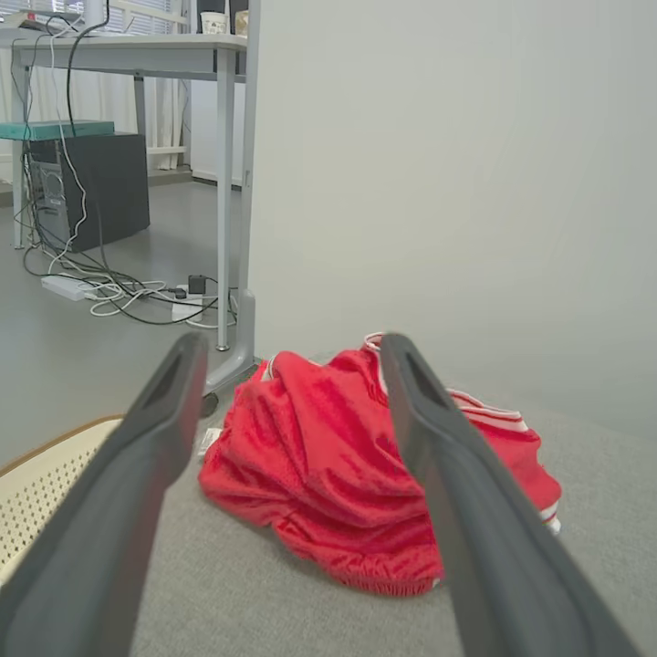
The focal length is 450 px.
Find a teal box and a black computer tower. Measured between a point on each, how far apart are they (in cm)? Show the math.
Teal box: pixel (38, 130), depth ≈ 155.5 cm
Black computer tower: pixel (108, 156), depth ≈ 182.8 cm
Offset in the image plane ≈ 13.1 cm
Depth offset = 182.8 - 155.5 = 27.3 cm
Straight-line distance = √(offset in the image plane² + depth offset²) = √(13.1² + 27.3²) = 30.3 cm
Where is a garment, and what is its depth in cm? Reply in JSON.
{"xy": [306, 473], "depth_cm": 28.0}
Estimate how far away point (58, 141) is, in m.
1.630
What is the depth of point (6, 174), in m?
2.539
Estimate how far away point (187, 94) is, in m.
3.258
